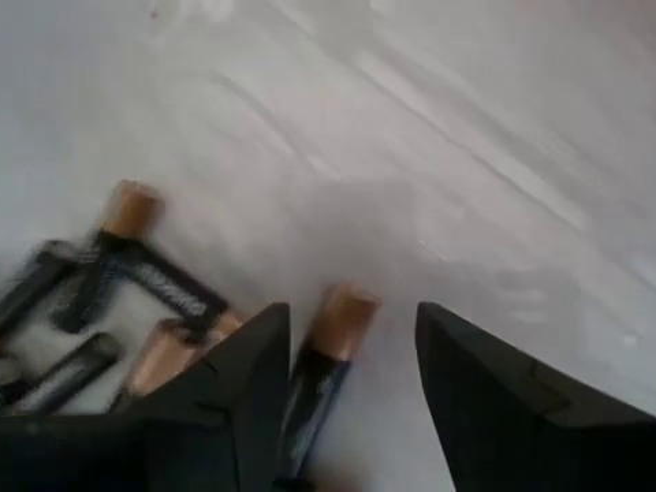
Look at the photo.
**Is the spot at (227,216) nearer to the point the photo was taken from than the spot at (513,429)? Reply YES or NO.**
NO

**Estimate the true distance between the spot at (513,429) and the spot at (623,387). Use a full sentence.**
The 3D distance between the spot at (513,429) and the spot at (623,387) comes to 0.069 meters.

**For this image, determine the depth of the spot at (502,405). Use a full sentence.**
Looking through the camera, the spot at (502,405) is about 0.067 meters away.

